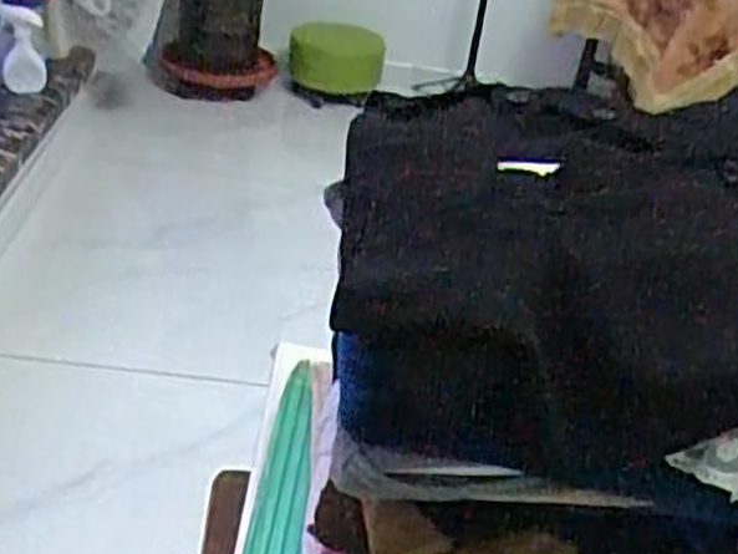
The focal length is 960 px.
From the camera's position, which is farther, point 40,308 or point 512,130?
point 40,308

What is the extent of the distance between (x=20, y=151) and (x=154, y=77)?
21.10 inches

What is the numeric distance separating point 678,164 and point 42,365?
1309 mm

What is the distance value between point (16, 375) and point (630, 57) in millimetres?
1431

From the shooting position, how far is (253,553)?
0.773 meters

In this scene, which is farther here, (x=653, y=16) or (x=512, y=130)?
(x=653, y=16)

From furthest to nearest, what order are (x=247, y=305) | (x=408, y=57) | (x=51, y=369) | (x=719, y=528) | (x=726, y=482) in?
1. (x=408, y=57)
2. (x=247, y=305)
3. (x=51, y=369)
4. (x=719, y=528)
5. (x=726, y=482)

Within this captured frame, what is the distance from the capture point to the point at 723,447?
0.453m

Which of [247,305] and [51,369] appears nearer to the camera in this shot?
[51,369]

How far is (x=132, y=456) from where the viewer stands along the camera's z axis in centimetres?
161.9

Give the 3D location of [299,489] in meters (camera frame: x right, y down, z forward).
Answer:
(-0.055, 0.165, 0.744)

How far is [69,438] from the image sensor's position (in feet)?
5.346

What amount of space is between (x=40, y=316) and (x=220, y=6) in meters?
0.857

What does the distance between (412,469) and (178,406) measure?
1.170m

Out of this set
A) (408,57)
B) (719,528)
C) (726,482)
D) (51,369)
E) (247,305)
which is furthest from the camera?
(408,57)

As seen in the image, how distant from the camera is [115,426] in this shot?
5.303ft

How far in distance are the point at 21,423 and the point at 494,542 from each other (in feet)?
4.248

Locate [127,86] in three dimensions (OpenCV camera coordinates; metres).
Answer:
(-0.526, -0.414, 2.059)

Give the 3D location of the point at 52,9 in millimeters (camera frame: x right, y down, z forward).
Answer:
(-539, -456, 1609)

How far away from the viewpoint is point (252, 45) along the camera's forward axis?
2.312 m

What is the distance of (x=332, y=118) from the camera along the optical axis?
2.016 metres

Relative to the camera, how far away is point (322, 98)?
6.996 feet

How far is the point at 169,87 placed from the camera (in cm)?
212.7
